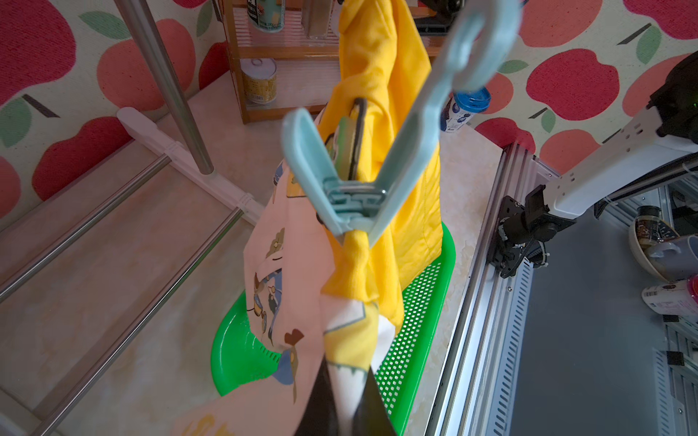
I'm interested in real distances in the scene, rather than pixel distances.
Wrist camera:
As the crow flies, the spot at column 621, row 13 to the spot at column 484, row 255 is 0.51 m.
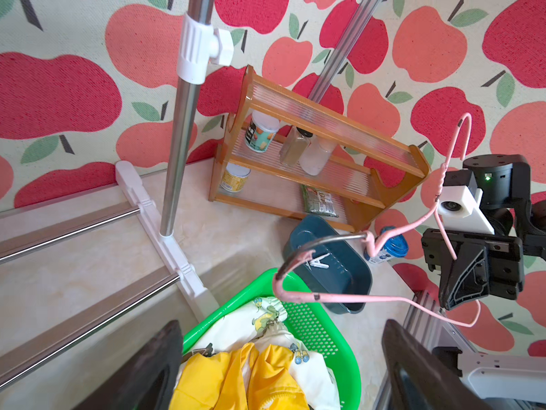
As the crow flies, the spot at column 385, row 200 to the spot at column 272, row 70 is 0.47 m.
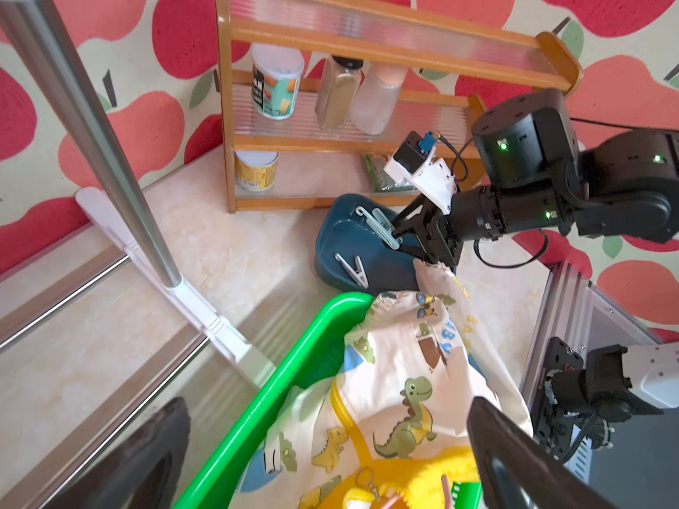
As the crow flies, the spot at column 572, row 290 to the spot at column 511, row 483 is 0.77 m.
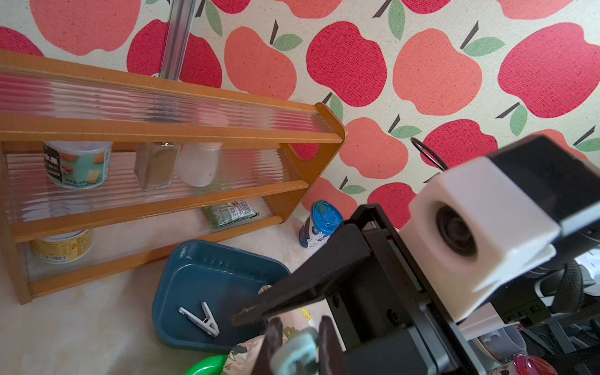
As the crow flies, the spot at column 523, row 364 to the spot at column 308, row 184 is 0.75 m.
